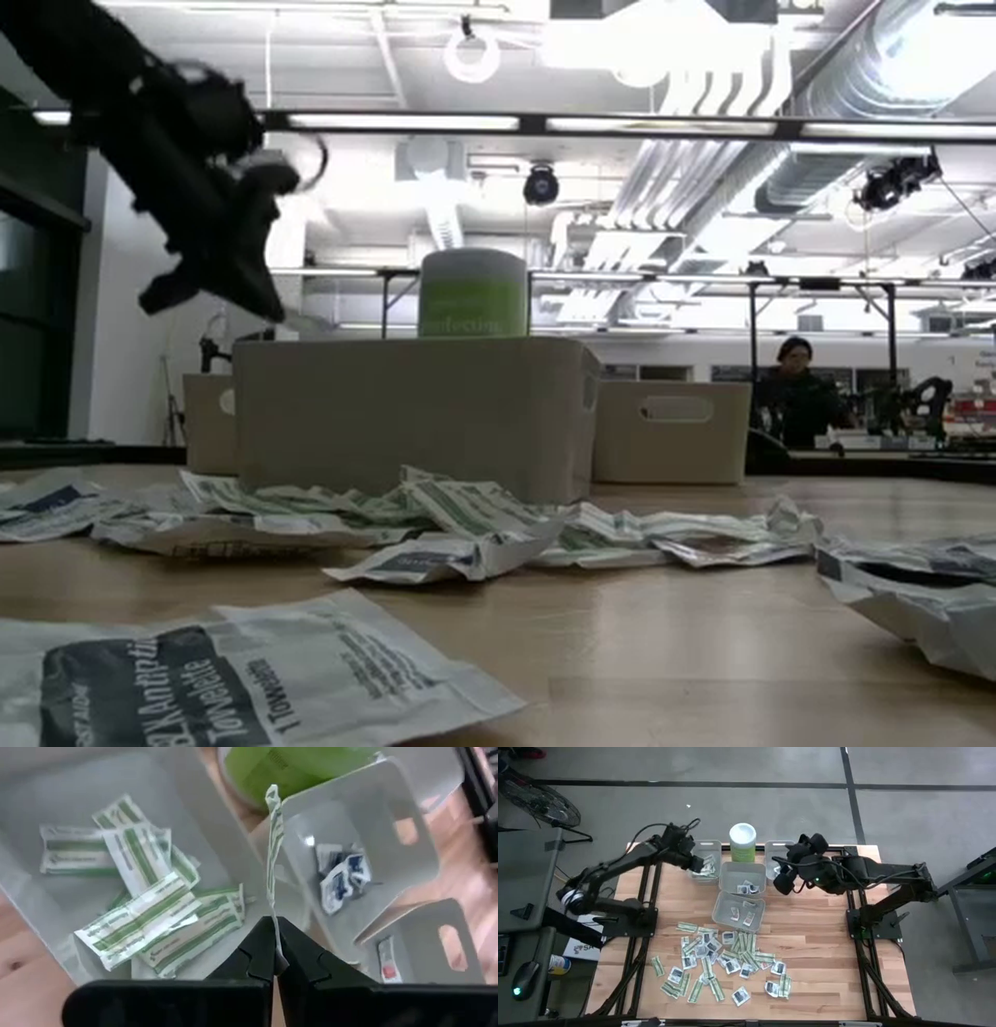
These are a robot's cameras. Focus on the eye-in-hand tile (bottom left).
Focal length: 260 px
Of the spot at (9, 947) and the spot at (278, 776), the one farther from the camera is the spot at (278, 776).
The range from the camera to the spot at (113, 788) is 203 mm.
From where the picture was taken, the spot at (422, 839) is about 282 mm away.
